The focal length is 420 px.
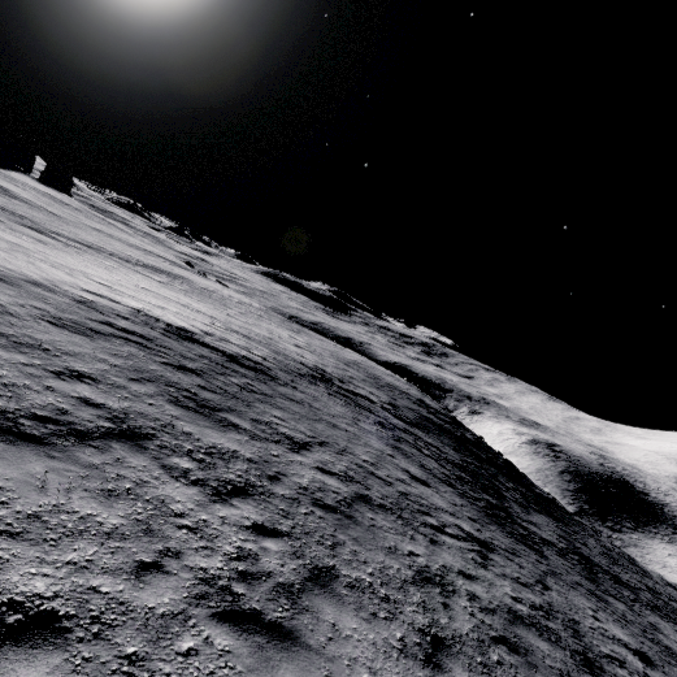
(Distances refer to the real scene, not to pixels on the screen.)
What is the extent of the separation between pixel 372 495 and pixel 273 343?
15014 mm

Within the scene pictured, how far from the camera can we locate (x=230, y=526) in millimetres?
6687

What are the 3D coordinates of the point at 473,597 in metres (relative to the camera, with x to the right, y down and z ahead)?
(2.94, 5.62, 9.34)

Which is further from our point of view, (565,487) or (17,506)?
(565,487)

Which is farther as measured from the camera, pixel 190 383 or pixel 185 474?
pixel 190 383

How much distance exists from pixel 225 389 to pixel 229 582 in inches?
307

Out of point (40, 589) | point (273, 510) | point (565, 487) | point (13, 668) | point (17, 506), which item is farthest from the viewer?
point (565, 487)

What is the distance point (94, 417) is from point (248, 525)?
3.42 m

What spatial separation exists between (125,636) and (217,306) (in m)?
26.5

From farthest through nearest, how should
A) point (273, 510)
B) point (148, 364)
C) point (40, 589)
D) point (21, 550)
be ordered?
point (148, 364) > point (273, 510) > point (21, 550) > point (40, 589)

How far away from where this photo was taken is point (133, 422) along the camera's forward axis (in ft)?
26.5

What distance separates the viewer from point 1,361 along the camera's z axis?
25.1 feet

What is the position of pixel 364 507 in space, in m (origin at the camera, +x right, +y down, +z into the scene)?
(0.63, 4.11, 10.33)

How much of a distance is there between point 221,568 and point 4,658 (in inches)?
101

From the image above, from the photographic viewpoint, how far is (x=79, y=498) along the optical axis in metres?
5.53

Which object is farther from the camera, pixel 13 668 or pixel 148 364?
pixel 148 364

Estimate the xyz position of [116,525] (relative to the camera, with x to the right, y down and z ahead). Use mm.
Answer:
(-2863, 2407, 5422)

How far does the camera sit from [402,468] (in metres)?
15.8

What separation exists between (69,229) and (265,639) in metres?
37.1

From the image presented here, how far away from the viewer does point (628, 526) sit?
74.9m

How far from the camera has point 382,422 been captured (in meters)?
21.0

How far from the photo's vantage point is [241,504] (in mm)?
7447

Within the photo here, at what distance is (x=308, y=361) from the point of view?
25231 millimetres
